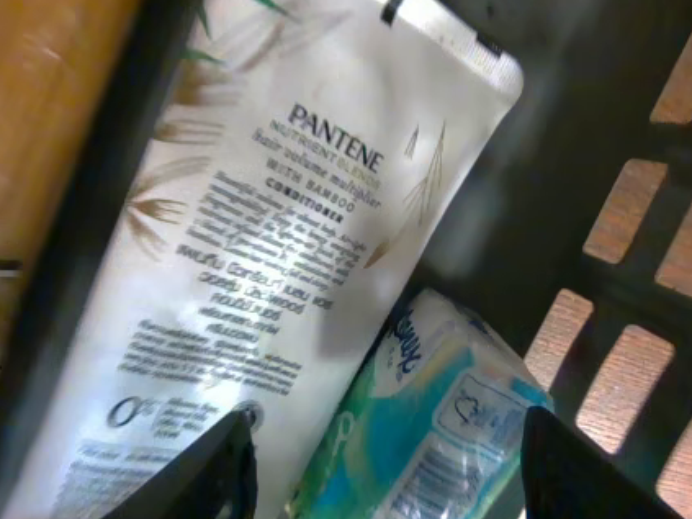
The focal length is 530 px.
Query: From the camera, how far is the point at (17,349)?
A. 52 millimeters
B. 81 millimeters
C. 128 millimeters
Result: C.
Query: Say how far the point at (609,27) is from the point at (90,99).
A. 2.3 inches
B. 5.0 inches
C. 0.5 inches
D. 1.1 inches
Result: B.
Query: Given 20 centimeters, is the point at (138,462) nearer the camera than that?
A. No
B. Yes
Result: B.
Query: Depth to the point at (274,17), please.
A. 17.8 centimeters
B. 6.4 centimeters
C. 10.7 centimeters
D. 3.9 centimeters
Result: C.
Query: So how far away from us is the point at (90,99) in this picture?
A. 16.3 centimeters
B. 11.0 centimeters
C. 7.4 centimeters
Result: B.
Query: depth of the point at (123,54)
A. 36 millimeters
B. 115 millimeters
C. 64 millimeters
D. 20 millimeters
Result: B.
